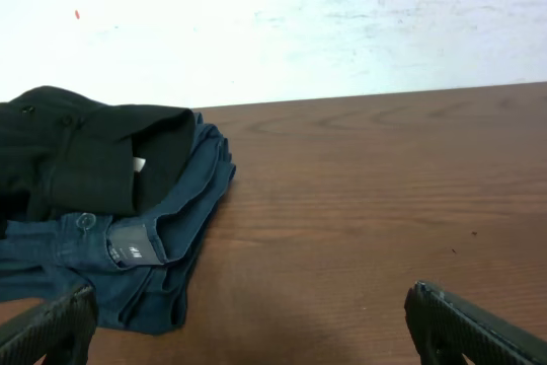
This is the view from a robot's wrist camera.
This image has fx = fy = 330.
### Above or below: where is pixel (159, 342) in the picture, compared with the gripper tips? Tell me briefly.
Pixel (159, 342) appears below the gripper tips in the picture.

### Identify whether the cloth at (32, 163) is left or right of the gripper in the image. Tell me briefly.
Pretty sure it's left.

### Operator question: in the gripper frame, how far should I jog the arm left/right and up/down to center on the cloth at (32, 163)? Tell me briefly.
The gripper should go 0.177 meters left and 0.030 meters down.

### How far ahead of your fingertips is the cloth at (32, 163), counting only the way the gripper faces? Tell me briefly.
The cloth at (32, 163): 0.173 meters.

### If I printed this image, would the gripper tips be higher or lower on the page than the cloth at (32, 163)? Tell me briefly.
In the image, the gripper tips appear lower than the cloth at (32, 163).

